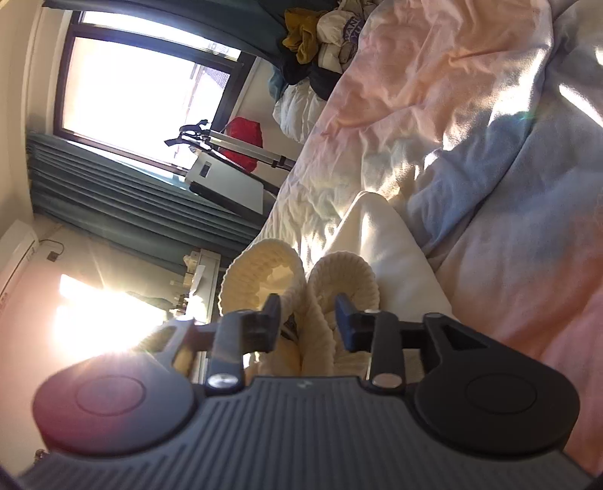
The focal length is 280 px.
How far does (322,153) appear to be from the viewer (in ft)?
1.603

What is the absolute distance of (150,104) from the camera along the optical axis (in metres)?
1.524

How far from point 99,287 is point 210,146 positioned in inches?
55.75

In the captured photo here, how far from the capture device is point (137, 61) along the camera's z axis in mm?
1307

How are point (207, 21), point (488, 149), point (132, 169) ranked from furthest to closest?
point (132, 169), point (207, 21), point (488, 149)

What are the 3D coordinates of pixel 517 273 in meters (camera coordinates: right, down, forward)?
(0.143, 0.026, 0.149)

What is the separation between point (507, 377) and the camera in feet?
0.156

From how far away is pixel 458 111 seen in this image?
0.238 m

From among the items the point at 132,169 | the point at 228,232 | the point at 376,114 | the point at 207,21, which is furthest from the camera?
the point at 228,232

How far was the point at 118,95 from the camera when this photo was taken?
1432mm

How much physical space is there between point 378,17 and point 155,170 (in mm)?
1740

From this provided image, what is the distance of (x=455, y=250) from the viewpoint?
0.211 meters

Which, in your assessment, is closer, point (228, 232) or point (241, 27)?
point (241, 27)

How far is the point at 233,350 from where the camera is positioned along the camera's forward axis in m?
0.070

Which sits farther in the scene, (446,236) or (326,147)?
(326,147)

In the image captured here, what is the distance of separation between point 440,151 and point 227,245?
6.429 feet

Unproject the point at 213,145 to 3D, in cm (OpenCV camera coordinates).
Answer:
(-48.9, -46.8, 136.9)

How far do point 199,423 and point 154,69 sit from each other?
6.468 ft

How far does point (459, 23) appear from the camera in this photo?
0.218m

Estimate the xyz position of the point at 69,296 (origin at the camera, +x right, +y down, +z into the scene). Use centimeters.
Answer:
(-174.4, 45.5, 146.8)

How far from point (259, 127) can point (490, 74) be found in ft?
4.918

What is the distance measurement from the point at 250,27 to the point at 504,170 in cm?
138.1
